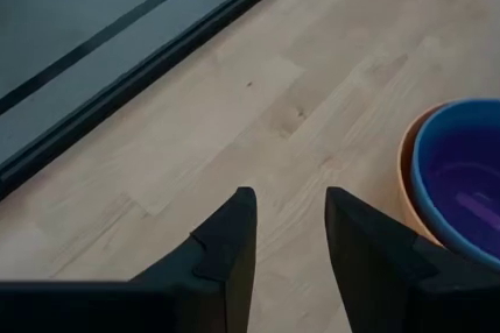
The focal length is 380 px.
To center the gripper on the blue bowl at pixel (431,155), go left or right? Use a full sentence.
To bring the tool in line with the blue bowl at pixel (431,155), nudge it right.
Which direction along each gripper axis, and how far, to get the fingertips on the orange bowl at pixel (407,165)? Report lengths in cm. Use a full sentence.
Measured from the fingertips in the tool frame, the orange bowl at pixel (407,165) lies 11.0 cm right, 6.8 cm down and 18.6 cm forward.
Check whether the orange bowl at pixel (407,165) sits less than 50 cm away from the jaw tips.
yep
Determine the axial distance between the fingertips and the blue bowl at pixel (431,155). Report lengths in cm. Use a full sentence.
The forward offset of the blue bowl at pixel (431,155) from the gripper's fingertips along the approach axis is 21.9 cm.
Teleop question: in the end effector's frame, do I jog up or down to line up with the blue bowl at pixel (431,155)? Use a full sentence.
In the gripper frame, the vertical direction toward the blue bowl at pixel (431,155) is down.
